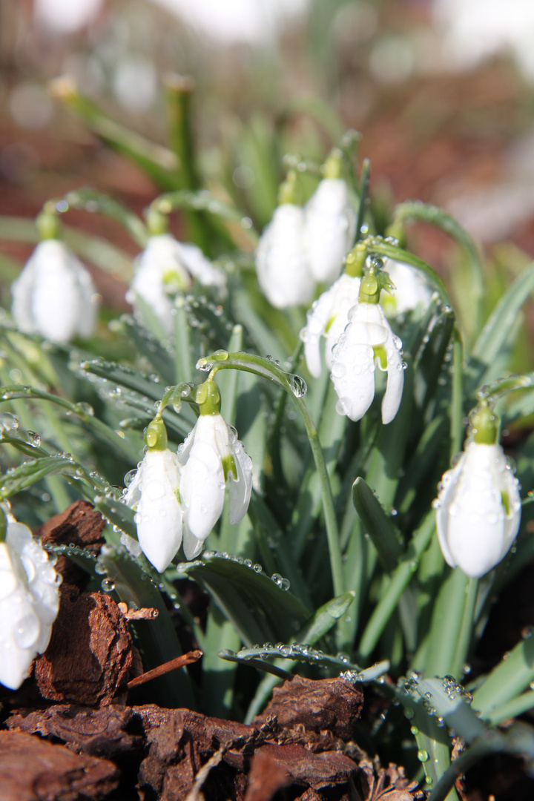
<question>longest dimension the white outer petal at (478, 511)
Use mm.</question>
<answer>19 millimetres.</answer>
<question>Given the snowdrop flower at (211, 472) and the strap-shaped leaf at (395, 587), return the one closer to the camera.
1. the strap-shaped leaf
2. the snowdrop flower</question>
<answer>2</answer>
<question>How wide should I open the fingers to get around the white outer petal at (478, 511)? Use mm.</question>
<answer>12 millimetres.</answer>
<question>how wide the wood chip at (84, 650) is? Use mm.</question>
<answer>18 millimetres.</answer>
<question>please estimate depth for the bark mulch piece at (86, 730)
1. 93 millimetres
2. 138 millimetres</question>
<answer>2</answer>
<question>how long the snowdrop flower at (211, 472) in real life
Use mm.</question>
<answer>25 millimetres.</answer>
